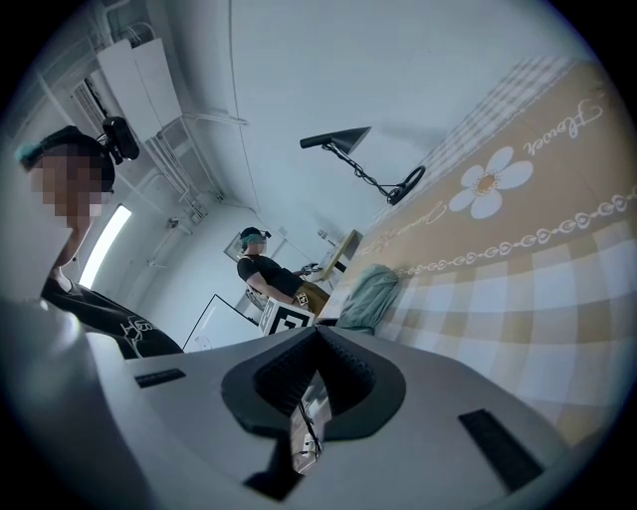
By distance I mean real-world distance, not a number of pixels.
Let me check the distance from the point at (x=271, y=242) to the point at (x=224, y=258).
=> About 88 cm, straight-line.
Relative to the point at (x=398, y=158), how far back does the point at (x=224, y=258) sit?
=> By about 169 cm.
Find the distance between the point at (x=383, y=140) and the camera.
=> 66 cm or so.
